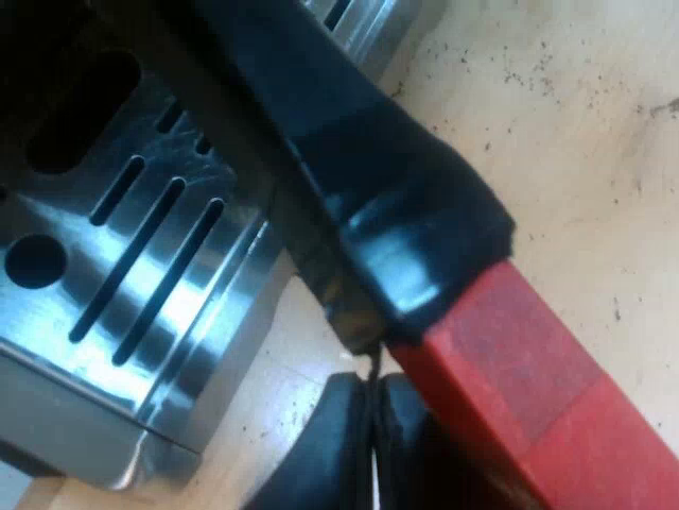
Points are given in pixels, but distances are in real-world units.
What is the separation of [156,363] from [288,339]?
0.253 ft

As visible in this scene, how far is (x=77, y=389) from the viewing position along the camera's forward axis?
0.20 meters

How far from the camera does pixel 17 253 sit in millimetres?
211

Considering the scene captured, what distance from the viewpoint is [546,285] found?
1.028 ft

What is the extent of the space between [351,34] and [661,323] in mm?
204

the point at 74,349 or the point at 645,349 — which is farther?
the point at 645,349

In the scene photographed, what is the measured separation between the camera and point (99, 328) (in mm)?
209

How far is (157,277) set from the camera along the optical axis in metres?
0.22

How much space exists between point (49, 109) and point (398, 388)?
0.594 ft

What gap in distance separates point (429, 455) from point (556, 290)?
24.5 centimetres

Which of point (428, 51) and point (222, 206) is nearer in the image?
point (222, 206)

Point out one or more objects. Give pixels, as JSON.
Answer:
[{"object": "handle", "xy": [361, 191]}]

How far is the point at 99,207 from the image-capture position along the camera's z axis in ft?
0.72

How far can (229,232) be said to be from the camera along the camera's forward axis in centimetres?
22.8

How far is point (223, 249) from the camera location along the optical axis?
22.6cm

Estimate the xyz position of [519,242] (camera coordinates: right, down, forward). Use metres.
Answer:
(0.084, -0.014, 0.318)

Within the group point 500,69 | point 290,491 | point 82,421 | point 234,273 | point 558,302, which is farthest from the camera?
point 500,69

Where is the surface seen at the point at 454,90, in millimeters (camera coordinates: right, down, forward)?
(55, -93, 335)
